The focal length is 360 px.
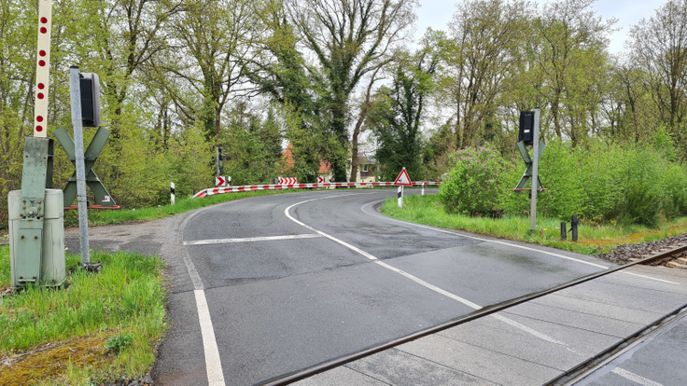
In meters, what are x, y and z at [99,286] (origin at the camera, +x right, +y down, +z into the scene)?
(-3.00, 1.15, 4.38)

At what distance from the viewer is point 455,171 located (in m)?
16.6

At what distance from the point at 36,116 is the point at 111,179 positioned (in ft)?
32.1

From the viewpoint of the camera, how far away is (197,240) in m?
7.86

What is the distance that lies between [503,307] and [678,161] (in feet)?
87.1

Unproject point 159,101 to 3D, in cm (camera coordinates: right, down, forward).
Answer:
(-1270, -633, 2453)

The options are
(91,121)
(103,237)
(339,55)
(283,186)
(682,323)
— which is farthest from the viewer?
(339,55)

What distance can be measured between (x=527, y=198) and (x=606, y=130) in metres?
26.3

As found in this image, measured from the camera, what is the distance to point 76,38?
399 inches

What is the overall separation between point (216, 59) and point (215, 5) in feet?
12.0

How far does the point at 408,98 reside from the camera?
135ft

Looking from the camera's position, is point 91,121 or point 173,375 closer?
point 173,375

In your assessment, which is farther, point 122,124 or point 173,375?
point 122,124

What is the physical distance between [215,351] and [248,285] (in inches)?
71.1

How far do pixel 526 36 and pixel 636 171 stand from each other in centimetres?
1264

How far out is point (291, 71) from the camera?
29562 mm

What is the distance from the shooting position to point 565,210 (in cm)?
1259

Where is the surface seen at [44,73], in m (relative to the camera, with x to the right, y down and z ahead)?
(-3.50, -1.40, 4.16)

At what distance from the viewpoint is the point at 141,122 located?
13188mm

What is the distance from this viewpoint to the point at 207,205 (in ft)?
53.1

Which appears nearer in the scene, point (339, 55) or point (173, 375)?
point (173, 375)

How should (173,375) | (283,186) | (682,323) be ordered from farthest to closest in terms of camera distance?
(283,186)
(682,323)
(173,375)

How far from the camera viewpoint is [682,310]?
4254 millimetres
